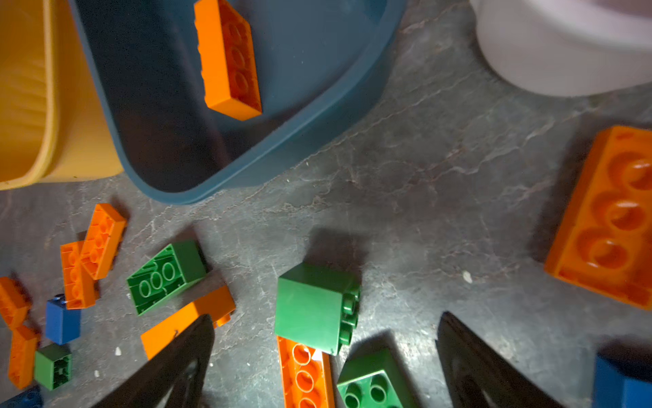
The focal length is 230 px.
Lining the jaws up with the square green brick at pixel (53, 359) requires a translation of 30 cm left and 18 cm down.
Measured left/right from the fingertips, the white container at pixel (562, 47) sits 8 cm right.
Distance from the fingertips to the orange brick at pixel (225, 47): 16 cm.
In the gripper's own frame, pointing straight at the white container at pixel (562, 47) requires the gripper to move up.
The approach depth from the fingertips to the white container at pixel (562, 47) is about 2 cm.
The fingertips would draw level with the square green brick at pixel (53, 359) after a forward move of 9 cm.
